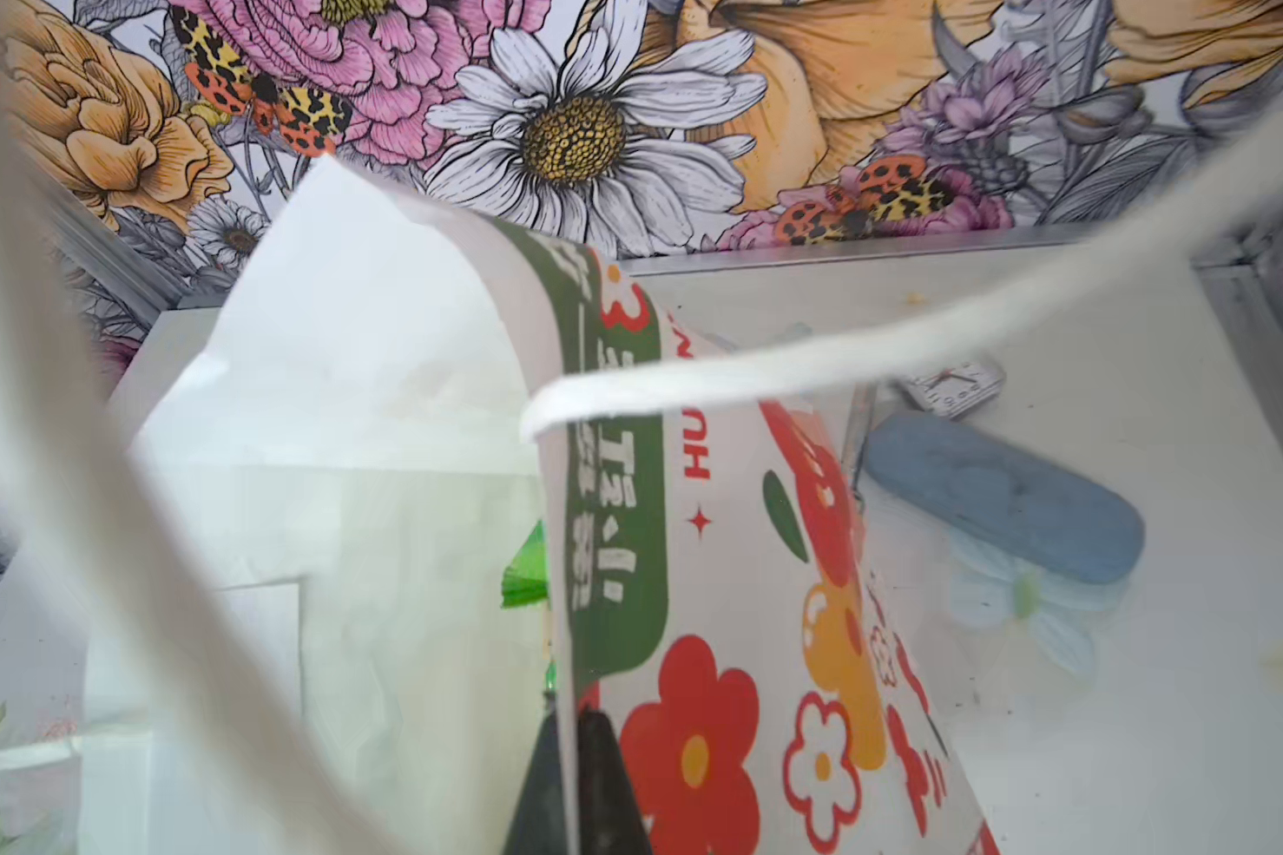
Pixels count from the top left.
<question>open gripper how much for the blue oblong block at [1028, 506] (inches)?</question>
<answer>2.5 inches.</answer>
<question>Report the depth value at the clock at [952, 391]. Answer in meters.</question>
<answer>0.440 meters.</answer>
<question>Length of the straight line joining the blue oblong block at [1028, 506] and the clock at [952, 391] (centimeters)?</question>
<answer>9.6 centimeters.</answer>
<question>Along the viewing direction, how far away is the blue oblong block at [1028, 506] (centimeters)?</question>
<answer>37.6 centimeters.</answer>
